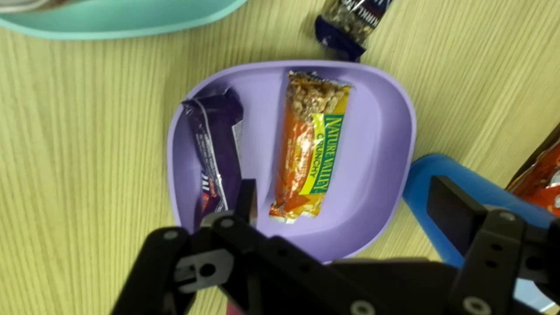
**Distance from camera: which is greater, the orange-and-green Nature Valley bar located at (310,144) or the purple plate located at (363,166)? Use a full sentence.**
Given the orange-and-green Nature Valley bar located at (310,144) and the purple plate located at (363,166), the farther one from the lens is the purple plate.

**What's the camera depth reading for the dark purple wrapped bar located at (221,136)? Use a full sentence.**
Judging by eye, the dark purple wrapped bar located at (221,136) is 21.7 cm from the camera.

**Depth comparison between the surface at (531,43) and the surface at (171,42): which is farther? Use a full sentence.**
Between the surface at (171,42) and the surface at (531,43), the one that lies farther from the camera is the surface at (531,43).

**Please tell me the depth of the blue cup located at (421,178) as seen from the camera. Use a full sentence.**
The depth of the blue cup located at (421,178) is 29.1 cm.

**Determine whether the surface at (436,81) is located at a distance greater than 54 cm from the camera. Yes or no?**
no

